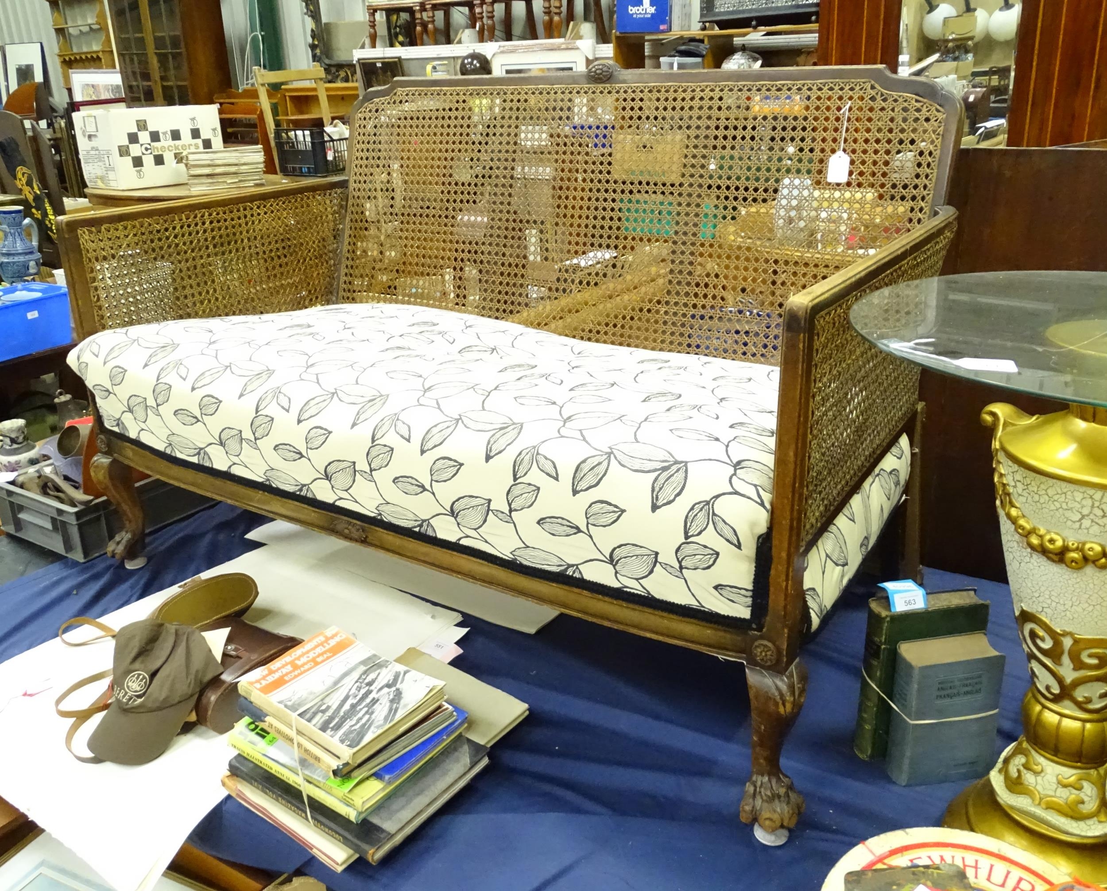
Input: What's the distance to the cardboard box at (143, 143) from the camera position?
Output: The depth is 3.53 m.
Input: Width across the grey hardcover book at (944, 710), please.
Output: Somewhere near 0.14 m.
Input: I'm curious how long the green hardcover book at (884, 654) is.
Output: I make the green hardcover book at (884, 654) about 0.28 m.
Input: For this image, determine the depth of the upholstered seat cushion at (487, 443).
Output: The upholstered seat cushion at (487, 443) sits about 1.81 m away.
